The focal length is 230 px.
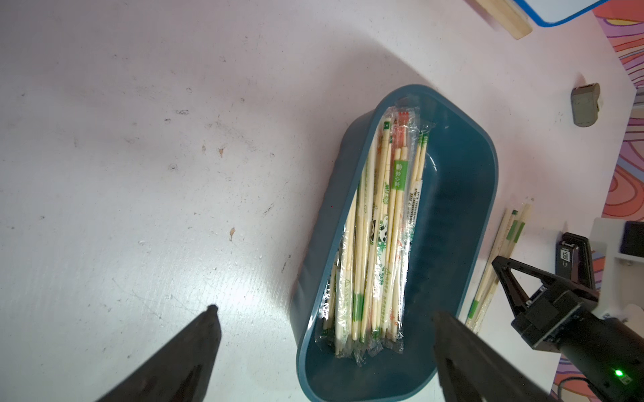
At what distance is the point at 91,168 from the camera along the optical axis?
145 millimetres

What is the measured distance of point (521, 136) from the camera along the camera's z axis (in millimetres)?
342

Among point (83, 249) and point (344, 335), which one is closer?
point (83, 249)

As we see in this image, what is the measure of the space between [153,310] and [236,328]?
0.066 meters

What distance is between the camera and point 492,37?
0.937 ft

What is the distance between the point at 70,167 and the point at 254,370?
207mm

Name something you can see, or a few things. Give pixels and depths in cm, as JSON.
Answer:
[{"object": "boxed chopsticks", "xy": [380, 236], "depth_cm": 22.5}]

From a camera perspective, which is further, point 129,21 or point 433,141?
point 433,141

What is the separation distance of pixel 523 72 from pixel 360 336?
1.323 feet

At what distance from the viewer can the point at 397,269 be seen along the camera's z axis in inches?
9.36

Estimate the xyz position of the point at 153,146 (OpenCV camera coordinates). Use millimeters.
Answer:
(-118, -34, 157)

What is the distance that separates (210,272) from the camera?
184 millimetres

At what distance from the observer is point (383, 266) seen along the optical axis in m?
0.231

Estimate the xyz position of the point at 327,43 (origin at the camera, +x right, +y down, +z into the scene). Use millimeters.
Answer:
(4, -127, 198)

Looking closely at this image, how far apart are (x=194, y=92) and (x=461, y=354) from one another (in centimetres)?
20.4

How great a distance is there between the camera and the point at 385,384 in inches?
8.32

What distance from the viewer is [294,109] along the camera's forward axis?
19.3 centimetres

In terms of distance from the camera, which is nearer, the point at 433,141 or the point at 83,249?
the point at 83,249
